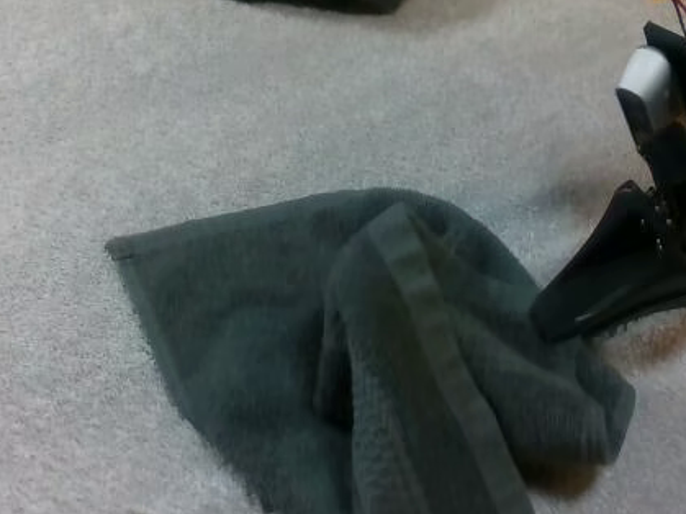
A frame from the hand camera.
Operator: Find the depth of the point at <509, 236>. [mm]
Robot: Approximately 543 mm.
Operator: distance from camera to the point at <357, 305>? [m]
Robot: Approximately 0.409 m.
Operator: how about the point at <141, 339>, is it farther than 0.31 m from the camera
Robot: Yes.
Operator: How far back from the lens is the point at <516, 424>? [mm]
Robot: Approximately 429 mm.
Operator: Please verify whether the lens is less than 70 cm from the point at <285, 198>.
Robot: Yes.
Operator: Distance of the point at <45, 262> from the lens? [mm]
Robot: Approximately 488 mm.
